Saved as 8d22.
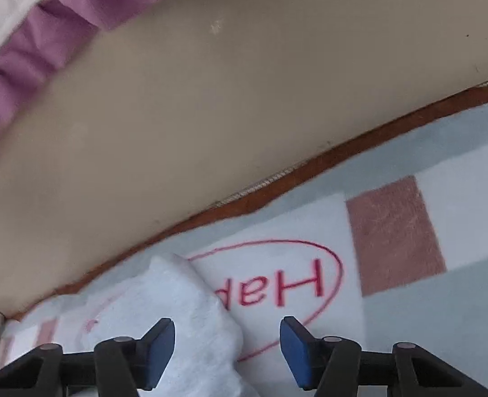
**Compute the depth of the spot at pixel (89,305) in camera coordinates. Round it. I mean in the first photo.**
0.31 metres

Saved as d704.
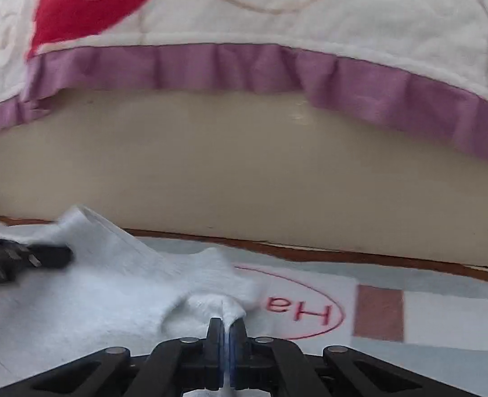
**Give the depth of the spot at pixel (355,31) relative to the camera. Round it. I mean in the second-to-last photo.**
0.17 metres

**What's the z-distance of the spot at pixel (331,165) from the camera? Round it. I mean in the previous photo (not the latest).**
0.22 metres

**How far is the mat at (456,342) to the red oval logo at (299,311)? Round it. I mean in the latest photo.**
0.14 metres

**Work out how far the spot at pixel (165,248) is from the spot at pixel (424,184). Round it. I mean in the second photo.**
0.27 metres

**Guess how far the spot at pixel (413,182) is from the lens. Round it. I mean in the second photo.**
0.29 metres

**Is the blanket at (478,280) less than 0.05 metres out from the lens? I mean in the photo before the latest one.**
No

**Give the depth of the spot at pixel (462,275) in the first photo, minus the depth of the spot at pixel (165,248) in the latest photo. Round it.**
-0.24 metres

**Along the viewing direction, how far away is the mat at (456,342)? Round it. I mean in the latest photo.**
0.21 metres

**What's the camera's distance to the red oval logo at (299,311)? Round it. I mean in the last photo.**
0.27 metres

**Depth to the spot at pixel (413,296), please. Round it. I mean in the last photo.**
0.27 metres

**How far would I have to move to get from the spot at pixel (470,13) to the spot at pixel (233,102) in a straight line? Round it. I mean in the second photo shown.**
0.23 metres

